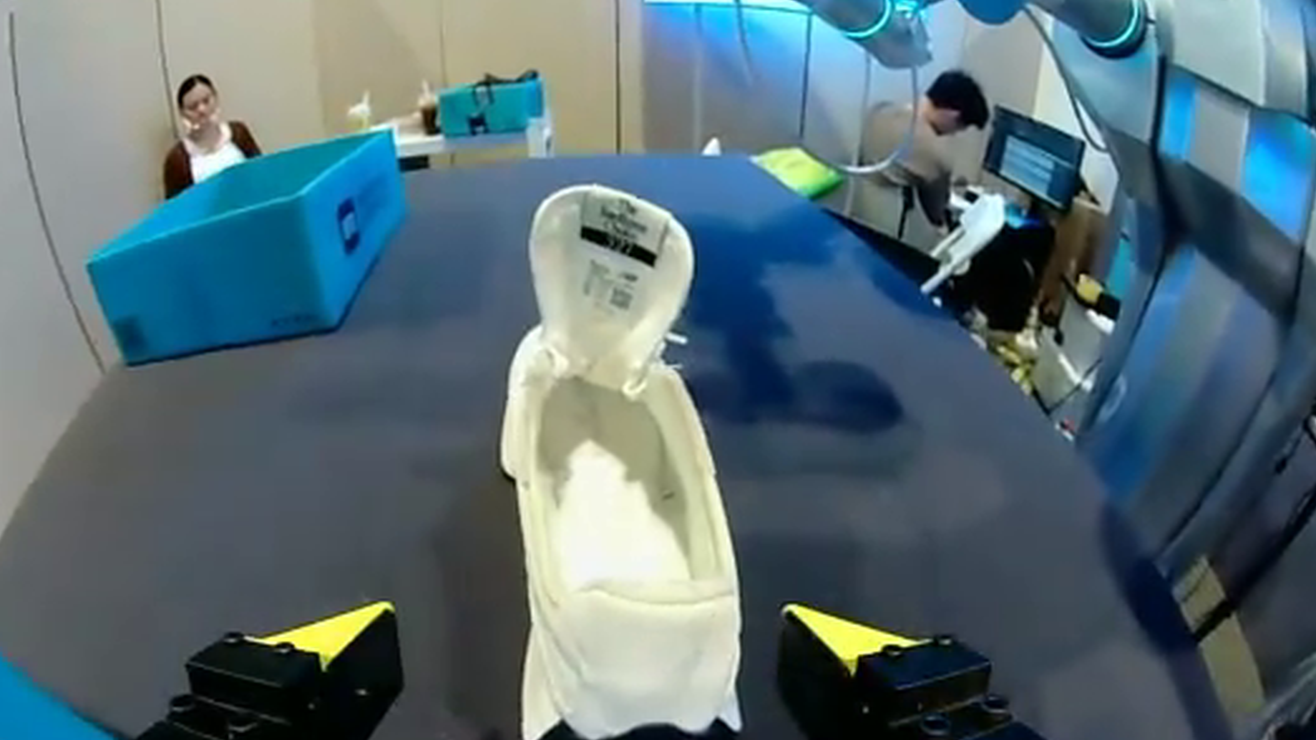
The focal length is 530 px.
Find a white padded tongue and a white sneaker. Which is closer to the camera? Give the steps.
White padded tongue: pixel (610, 255), depth ≈ 21.8 cm
White sneaker: pixel (632, 595), depth ≈ 12.9 cm
Comparison: 12.9 < 21.8
Closer to the camera: white sneaker
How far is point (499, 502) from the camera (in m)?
0.306
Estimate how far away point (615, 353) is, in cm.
23.6
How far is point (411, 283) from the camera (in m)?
0.541
